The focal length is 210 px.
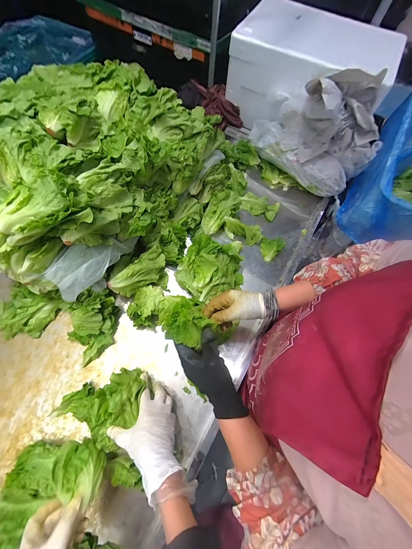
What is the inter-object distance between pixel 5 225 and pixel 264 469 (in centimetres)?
51.3

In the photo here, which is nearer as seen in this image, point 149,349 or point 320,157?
point 149,349

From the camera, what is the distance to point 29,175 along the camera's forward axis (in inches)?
13.82

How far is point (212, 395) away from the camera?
347mm

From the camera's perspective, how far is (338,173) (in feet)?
2.01

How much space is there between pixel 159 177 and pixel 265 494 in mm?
586

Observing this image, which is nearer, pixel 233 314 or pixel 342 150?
pixel 233 314

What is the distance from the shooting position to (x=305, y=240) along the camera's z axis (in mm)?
620

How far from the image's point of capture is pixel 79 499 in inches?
12.09

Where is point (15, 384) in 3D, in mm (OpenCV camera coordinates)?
(-400, 234, 446)

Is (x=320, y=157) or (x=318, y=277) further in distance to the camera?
(x=320, y=157)

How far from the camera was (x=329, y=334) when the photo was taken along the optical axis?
23.5 cm

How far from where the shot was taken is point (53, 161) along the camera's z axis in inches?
14.76

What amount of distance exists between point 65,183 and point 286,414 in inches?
17.24

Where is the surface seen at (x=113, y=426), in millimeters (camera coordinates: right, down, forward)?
(-160, 267, 369)

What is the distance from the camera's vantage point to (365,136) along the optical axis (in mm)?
587

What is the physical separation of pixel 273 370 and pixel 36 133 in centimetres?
53.7

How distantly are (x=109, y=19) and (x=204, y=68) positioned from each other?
0.38 meters

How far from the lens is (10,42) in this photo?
3.115 ft

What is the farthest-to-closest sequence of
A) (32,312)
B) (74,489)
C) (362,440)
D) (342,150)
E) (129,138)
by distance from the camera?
(342,150), (32,312), (129,138), (74,489), (362,440)

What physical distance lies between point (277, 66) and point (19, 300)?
2.936ft

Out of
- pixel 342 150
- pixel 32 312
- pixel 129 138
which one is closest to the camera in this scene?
pixel 129 138

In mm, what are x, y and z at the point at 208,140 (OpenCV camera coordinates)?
(7, -342, 558)
